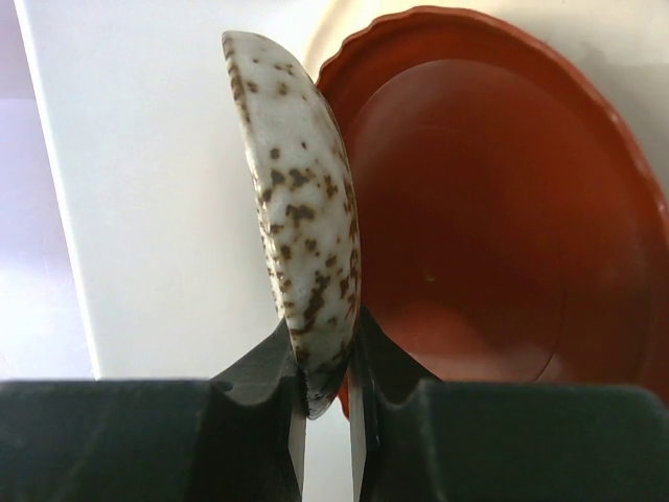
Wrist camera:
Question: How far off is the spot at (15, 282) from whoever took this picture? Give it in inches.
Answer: roughly 30.7 in

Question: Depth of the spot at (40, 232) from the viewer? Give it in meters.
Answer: roughly 0.790 m

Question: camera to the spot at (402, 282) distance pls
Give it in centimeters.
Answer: roughly 17.3 cm

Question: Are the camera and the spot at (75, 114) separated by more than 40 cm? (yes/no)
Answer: no

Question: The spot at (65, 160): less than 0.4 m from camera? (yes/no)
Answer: yes

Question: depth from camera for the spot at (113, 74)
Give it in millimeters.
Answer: roughly 202 mm

